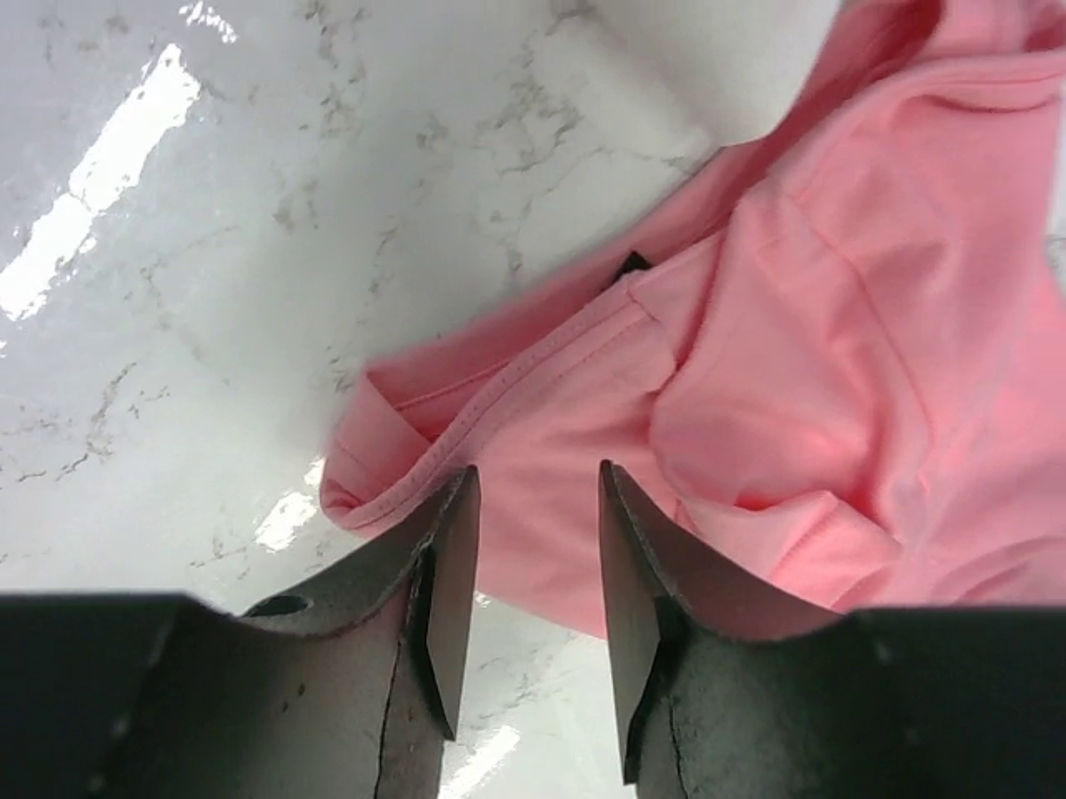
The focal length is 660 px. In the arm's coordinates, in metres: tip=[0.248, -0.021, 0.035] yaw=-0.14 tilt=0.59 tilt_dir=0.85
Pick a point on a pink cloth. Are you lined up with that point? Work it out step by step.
Pink cloth: at (826, 383)
Spot straight below the gripper: (511, 450)
Offset right in the image ~ 0.089 m
Offset up in the image ~ 0.009 m
Image right, in the arm's axes = (cos(yaw), sin(yaw)) = (cos(-0.14), sin(-0.14)) = (0.990, -0.140)
Image up, in the arm's axes = (-sin(yaw), cos(yaw)) = (0.140, 0.990)
Move = offset right * image right + offset up * image up = 0.089 * (0.990, -0.140) + 0.009 * (0.140, 0.990) = (0.089, -0.004) m
New position = tip + move = (0.248, -0.021) + (0.089, -0.004) = (0.337, -0.025) m
Distance to move = sqrt(0.089**2 + (-0.004)**2) = 0.089 m
Lined up (within 0.02 m)? 0.089 >= 0.02, so no
